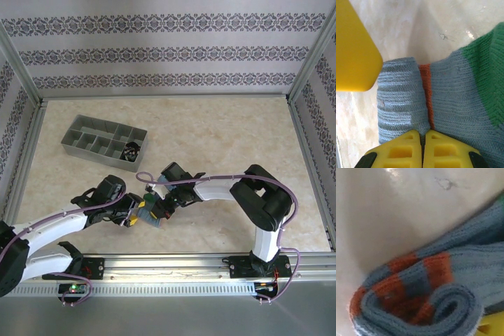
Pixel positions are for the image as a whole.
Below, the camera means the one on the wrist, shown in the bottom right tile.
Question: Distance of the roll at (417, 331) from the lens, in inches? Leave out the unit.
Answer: 3.6

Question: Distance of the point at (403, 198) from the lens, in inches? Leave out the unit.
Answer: 3.7

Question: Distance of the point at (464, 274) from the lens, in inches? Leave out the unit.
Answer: 4.4

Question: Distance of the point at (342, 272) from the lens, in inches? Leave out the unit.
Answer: 3.9

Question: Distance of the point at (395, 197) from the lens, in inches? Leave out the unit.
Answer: 3.6

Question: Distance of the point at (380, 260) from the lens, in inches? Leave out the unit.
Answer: 4.1

